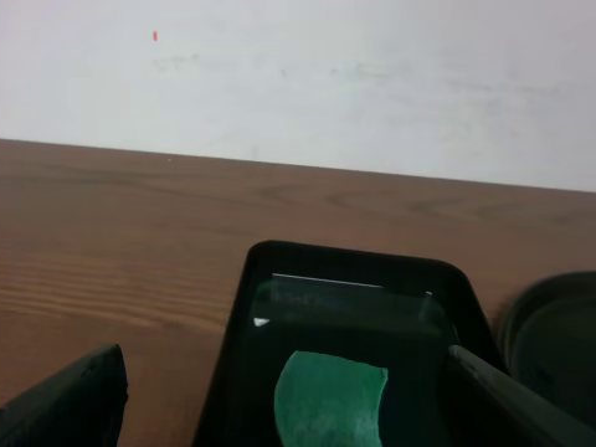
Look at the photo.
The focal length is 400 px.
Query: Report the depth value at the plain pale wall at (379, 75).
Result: 553 millimeters
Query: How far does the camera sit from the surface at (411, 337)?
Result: 336 millimeters
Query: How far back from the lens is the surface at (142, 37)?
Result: 532 millimeters
